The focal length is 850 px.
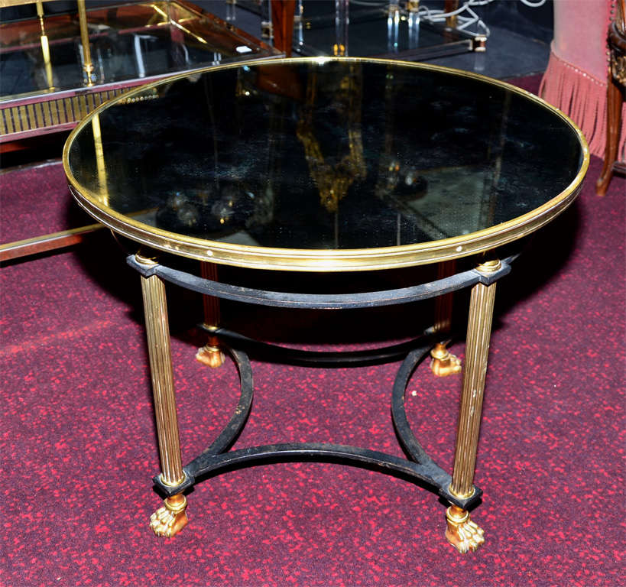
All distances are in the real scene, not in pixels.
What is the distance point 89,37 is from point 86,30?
14.8 inches

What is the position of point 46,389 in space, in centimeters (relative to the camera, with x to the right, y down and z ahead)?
(-68, 25, 218)

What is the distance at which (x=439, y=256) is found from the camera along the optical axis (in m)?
1.34

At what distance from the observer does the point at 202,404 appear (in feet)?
7.06

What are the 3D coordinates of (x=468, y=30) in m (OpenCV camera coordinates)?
(0.85, -1.44, 4.67)

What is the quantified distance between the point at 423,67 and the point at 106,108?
0.79 m

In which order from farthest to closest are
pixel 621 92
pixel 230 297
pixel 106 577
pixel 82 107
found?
pixel 621 92 → pixel 82 107 → pixel 106 577 → pixel 230 297

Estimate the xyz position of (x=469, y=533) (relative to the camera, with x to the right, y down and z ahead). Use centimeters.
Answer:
(32, 49, 175)

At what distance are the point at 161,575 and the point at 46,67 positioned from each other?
1.70m

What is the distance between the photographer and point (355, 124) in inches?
71.1

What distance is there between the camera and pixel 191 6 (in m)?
3.21

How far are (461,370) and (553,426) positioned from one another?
296 mm

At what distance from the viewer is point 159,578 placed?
1.68 metres

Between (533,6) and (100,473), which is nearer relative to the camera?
(100,473)

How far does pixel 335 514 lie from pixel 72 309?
1.10 meters

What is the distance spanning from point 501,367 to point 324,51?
2542mm

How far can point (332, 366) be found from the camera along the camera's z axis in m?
2.28

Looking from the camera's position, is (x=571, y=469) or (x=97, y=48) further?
(x=97, y=48)

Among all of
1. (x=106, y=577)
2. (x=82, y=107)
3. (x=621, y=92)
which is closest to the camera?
(x=106, y=577)

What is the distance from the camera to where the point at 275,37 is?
3717 mm

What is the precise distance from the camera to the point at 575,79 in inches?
126

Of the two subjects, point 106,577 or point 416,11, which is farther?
point 416,11

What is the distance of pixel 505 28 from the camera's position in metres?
5.03
